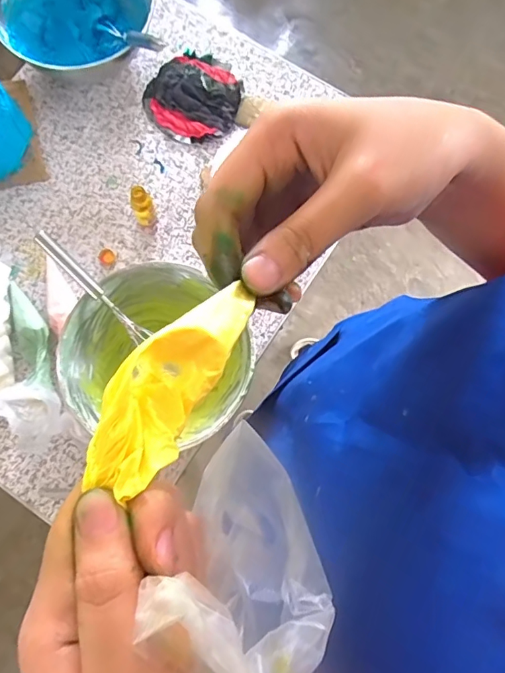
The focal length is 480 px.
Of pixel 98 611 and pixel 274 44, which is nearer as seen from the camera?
pixel 98 611

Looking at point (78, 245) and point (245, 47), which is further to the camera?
point (245, 47)

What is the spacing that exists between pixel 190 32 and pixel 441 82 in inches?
43.61

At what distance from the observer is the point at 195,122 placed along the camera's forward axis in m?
0.74

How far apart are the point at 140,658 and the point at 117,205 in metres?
0.69

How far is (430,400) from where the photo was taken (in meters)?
0.23

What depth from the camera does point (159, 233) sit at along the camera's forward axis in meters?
0.72

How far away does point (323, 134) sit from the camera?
7.08 inches

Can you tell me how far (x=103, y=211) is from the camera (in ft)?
2.38

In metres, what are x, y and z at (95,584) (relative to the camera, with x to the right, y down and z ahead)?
(-0.046, 0.072, 0.138)

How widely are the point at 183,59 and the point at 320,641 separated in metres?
0.85

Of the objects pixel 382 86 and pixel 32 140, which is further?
pixel 382 86

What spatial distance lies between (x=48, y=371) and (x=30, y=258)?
0.620ft

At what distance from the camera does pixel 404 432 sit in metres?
0.23

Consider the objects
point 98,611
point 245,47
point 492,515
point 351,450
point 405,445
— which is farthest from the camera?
point 245,47

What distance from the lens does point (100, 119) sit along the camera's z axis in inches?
29.60

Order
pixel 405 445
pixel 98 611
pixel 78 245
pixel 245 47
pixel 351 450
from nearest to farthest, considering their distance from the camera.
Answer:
pixel 98 611, pixel 405 445, pixel 351 450, pixel 78 245, pixel 245 47

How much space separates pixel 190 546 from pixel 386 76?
1763 mm

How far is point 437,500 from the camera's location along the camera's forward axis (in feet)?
0.64

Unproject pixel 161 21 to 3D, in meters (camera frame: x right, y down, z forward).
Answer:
(-0.153, -0.532, 0.790)

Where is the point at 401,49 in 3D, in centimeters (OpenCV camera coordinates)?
(49.2, -95.0, 158.8)

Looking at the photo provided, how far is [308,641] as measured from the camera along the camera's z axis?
0.470ft

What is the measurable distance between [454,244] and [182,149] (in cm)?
57.3
